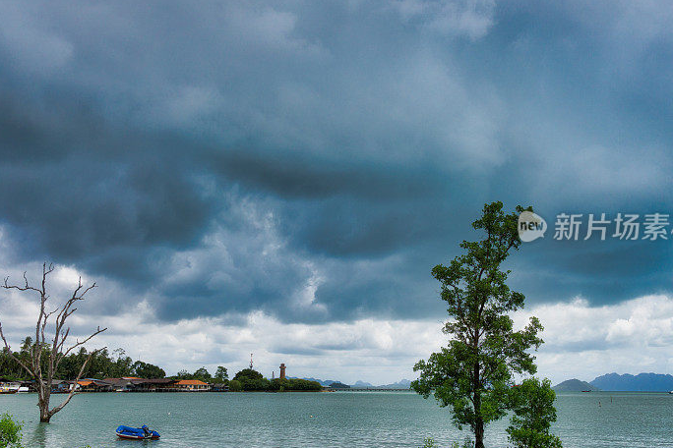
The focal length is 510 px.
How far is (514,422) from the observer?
46381 mm

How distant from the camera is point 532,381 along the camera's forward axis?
139 feet

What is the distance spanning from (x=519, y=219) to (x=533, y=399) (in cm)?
1523

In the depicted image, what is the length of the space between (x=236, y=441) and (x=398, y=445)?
2014 cm

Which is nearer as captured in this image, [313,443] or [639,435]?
[313,443]

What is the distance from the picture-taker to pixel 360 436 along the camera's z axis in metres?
71.5

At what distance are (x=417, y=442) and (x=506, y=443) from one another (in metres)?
10.7

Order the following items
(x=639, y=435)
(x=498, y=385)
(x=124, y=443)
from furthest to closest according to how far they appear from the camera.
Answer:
(x=639, y=435), (x=124, y=443), (x=498, y=385)

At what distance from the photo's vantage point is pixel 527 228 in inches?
1691

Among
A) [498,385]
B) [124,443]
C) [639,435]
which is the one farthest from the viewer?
[639,435]

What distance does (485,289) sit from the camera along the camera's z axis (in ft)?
138

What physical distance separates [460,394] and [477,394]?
1.43 metres

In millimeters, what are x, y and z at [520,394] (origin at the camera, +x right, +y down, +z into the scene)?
(15245, 14216, 41764)

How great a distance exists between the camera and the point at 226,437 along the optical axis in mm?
67447

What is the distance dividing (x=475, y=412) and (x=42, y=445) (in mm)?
45444

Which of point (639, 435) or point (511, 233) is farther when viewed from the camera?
point (639, 435)

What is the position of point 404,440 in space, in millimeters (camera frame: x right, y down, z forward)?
(8948, 28375, 65788)

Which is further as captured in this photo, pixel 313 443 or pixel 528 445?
pixel 313 443

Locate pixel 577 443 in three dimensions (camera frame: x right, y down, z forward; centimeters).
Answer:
(3048, 2792, 6359)

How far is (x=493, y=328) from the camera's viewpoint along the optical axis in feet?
139

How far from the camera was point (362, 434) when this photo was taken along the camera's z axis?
7464 centimetres

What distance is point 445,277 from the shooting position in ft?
143

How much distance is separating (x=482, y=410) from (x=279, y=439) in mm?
35128
